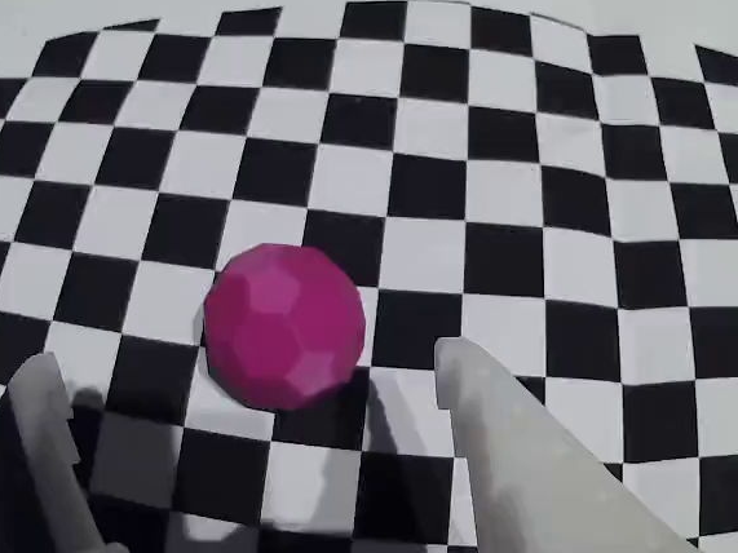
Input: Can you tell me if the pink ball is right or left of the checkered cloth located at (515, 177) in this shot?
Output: Left.
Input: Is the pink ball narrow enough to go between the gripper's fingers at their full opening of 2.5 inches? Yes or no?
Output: Yes.
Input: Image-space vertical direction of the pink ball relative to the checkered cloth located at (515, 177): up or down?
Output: Down.
